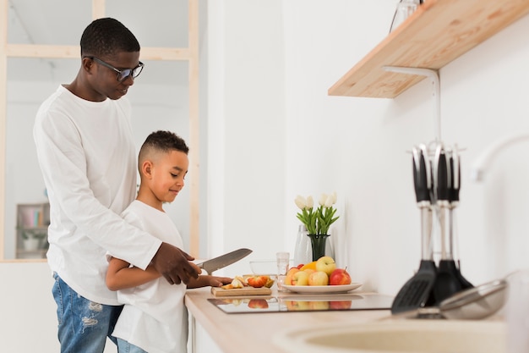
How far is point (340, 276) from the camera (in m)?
1.768
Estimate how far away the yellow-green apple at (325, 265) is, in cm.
183.5
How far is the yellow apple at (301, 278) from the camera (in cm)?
182.9
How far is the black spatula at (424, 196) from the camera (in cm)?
109.6
